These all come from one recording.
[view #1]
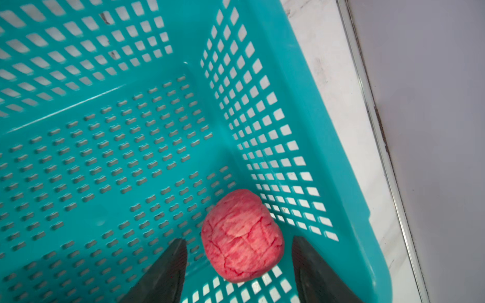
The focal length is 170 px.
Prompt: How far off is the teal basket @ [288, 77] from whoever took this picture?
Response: 9.6 cm

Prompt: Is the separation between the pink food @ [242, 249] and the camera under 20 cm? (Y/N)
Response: Y

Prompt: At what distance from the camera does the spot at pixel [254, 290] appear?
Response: 15.5 cm

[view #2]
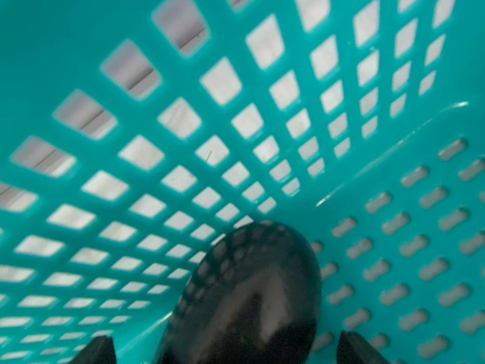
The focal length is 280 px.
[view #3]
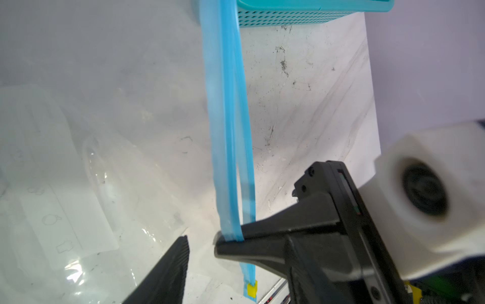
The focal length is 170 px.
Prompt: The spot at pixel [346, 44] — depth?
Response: 40.6 cm

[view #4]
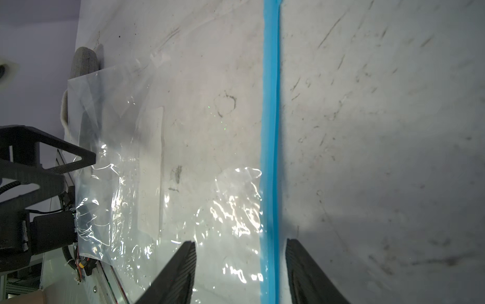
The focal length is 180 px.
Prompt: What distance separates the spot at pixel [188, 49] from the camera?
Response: 17.3 cm

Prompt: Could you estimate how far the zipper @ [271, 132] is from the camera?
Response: 12.2 cm

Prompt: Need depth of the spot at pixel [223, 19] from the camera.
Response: 14.8 cm

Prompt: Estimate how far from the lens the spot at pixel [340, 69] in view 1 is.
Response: 23.1 cm

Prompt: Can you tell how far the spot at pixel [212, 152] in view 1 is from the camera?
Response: 18.4 cm

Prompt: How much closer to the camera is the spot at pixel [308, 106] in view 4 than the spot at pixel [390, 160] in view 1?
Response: 16.7 cm

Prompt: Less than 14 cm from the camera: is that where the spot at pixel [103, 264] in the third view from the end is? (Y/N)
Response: Y

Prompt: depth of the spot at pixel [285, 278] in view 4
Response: 11.6 cm

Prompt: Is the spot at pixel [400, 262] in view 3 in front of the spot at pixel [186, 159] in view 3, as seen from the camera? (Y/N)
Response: Y

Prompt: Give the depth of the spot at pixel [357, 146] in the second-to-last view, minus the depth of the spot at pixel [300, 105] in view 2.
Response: 36.9 cm

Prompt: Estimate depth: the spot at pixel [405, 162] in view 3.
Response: 7.3 cm

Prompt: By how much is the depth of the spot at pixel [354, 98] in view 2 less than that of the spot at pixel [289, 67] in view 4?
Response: 3.3 cm

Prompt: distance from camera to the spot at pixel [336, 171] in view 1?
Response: 10.1 cm

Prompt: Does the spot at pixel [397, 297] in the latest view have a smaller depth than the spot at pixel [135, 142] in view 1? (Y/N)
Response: Y

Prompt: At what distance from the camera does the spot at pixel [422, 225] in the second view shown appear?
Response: 10.6 cm

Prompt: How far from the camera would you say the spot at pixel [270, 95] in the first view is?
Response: 11.2 cm

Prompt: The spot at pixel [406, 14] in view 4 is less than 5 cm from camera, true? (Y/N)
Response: N

